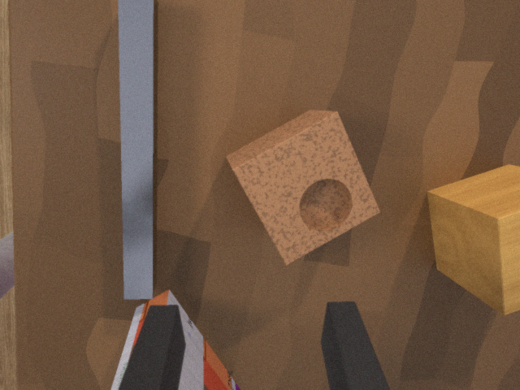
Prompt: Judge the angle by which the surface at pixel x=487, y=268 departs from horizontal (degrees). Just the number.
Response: 90

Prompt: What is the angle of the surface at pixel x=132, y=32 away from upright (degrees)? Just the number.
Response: 90

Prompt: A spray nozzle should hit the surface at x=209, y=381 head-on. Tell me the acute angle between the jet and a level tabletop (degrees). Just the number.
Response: 0

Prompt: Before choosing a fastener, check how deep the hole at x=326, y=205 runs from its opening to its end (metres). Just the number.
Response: 0.009

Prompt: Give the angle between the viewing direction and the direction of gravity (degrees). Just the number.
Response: 18

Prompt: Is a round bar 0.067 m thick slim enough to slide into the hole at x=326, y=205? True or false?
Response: False.

